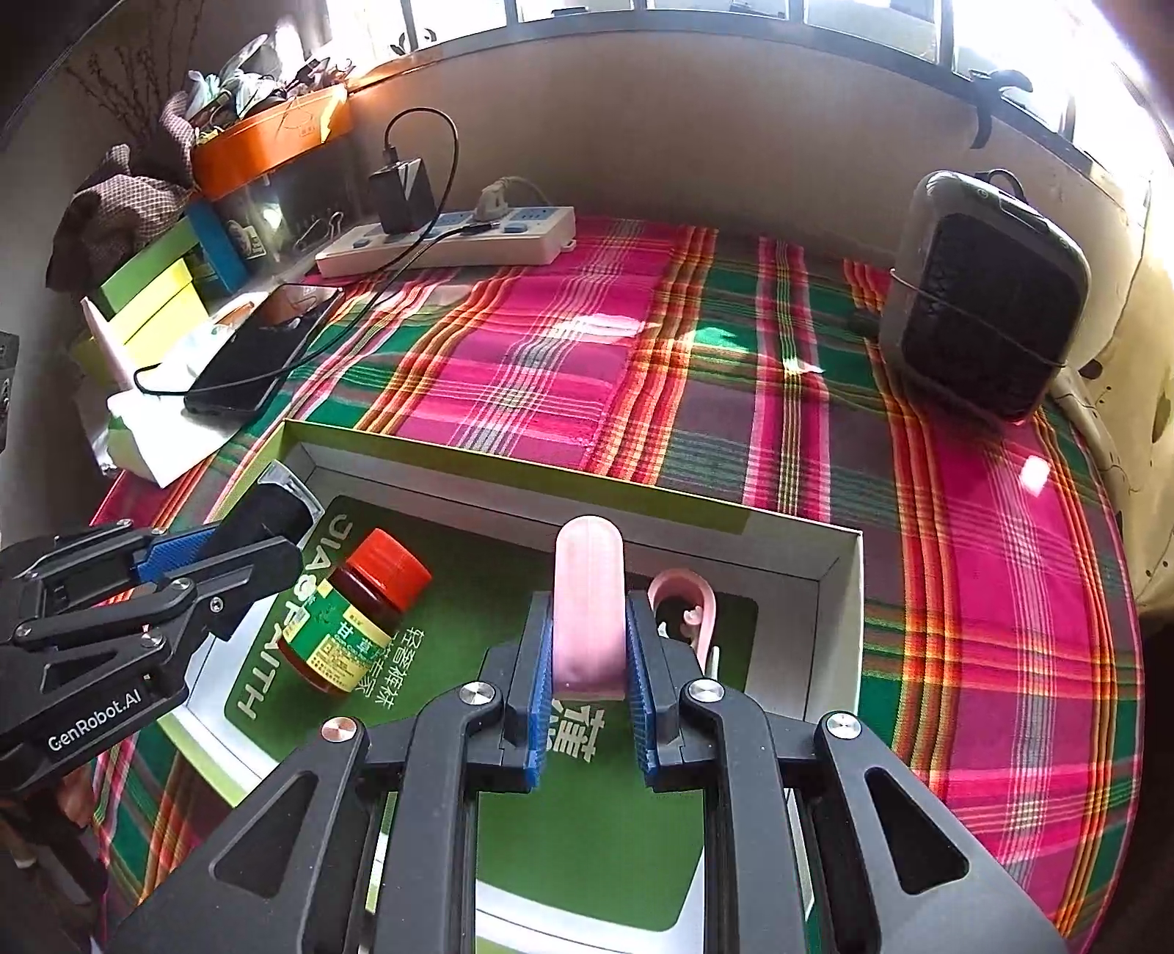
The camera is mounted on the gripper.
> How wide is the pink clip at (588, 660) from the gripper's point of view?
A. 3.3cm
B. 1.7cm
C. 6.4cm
B. 1.7cm
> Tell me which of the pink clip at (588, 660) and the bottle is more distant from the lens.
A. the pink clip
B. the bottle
B. the bottle
